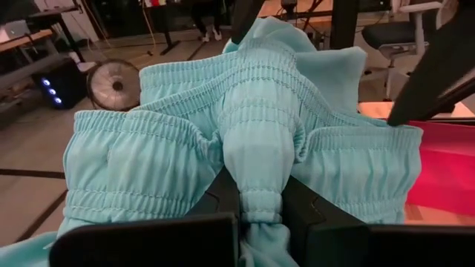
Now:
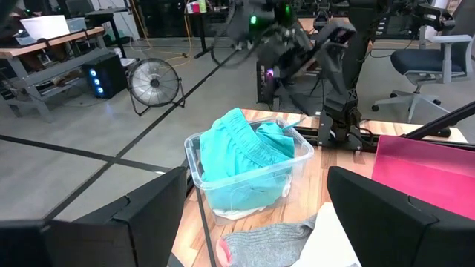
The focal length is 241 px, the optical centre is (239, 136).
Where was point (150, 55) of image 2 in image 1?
[110, 56]
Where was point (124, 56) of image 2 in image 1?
[82, 61]
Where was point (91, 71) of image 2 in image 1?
[44, 80]
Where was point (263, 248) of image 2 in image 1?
out of view
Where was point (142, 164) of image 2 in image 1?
hidden
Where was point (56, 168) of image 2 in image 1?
[12, 196]
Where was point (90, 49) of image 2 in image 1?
[39, 56]
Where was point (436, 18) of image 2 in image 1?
out of view
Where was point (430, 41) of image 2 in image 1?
[400, 11]
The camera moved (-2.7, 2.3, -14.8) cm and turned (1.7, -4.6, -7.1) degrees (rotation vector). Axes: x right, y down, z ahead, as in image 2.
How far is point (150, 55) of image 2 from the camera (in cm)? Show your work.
In image 1: (110, 56)
Lens distortion: small
Without the rotation = (110, 56) rotated by (-1.7, 4.6, 7.1) degrees = (145, 53)
Shift in x = 145 − 150 = -5 px, too small to triangulate
Depth by eye ≈ 469.1 cm
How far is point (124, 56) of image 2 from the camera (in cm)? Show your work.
In image 1: (82, 61)
Lens distortion: small
Without the rotation = (82, 61) rotated by (-1.7, 4.6, 7.1) degrees = (119, 55)
Shift in x = 119 − 124 = -5 px, too small to triangulate
Depth by eye ≈ 428.8 cm
